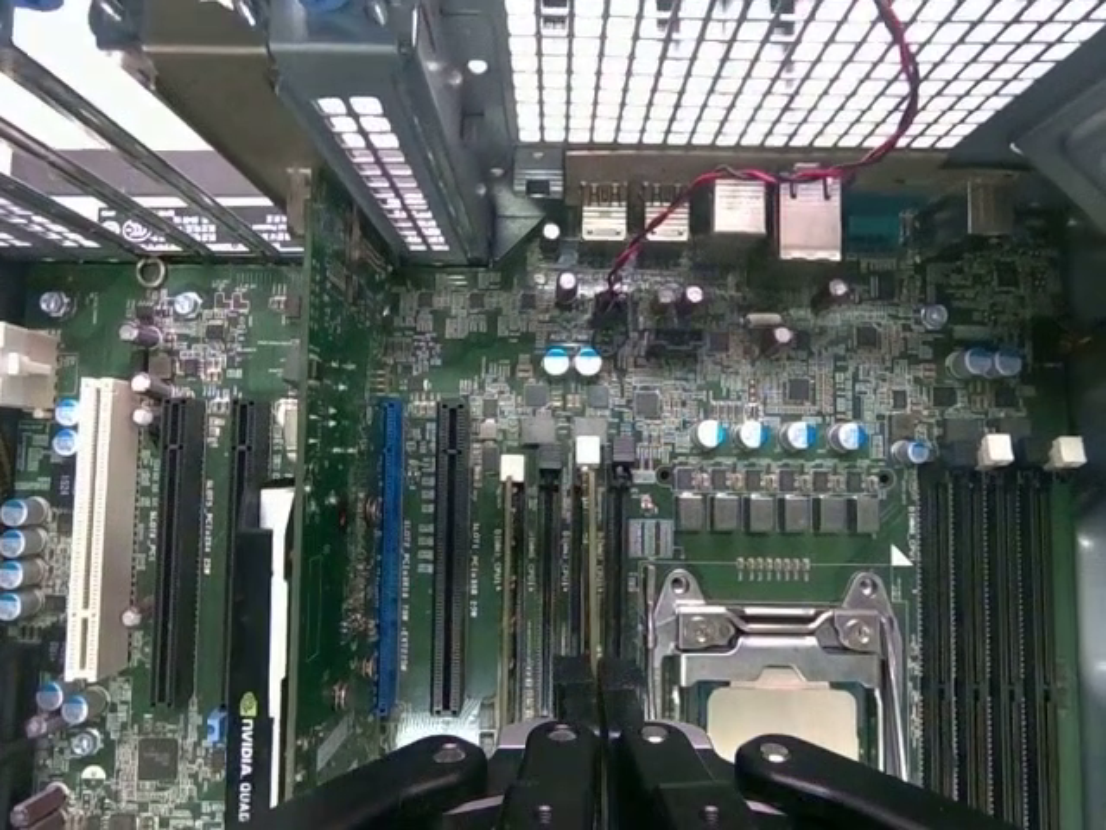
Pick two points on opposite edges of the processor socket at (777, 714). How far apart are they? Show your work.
Actual size ≈ 4.2 cm
Edge pixels: (707, 714), (856, 714)
Apparent size = 856 − 707 = 149 px
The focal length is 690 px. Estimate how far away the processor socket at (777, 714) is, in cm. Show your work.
Depth = focal length × actual size / apparent size = 690 × 4.2 / 149 = 19.4 cm
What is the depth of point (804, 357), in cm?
20.8
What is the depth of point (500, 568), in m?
0.20
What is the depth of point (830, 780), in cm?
9.9
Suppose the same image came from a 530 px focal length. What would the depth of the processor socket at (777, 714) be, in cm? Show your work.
Depth = focal length × actual size / apparent size = 530 × 4.2 / 149 = 14.9 cm
